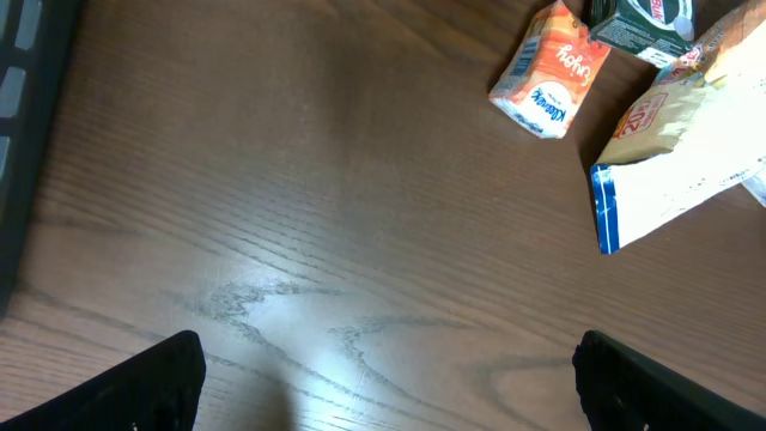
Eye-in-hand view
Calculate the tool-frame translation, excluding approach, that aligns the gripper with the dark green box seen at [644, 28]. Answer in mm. right: 160 and up: 72
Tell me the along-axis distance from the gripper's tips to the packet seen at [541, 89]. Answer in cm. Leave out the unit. 18
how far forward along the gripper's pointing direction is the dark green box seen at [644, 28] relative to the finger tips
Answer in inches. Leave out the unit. 8
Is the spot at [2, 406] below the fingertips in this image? yes
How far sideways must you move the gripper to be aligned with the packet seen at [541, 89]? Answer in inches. right: 4
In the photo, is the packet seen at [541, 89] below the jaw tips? no
